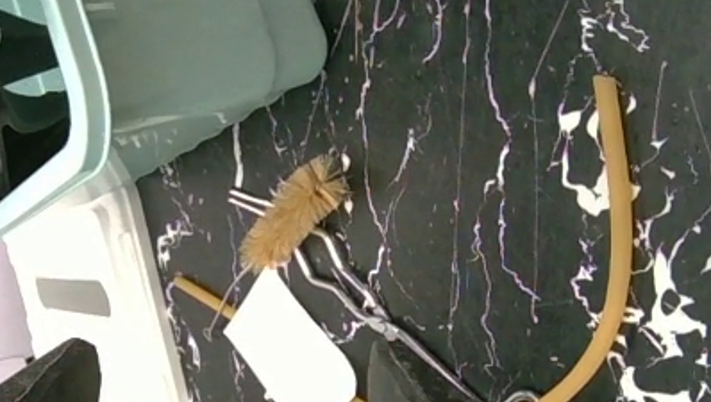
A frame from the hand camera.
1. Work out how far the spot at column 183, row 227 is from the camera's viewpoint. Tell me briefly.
52 cm.
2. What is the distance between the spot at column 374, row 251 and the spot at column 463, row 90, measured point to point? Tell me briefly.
It's about 10 cm.
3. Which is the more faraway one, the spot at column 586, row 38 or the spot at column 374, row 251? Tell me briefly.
the spot at column 374, row 251
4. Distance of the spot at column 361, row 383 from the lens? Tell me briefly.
Somewhere near 42 cm.
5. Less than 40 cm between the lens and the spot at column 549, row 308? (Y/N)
Y.
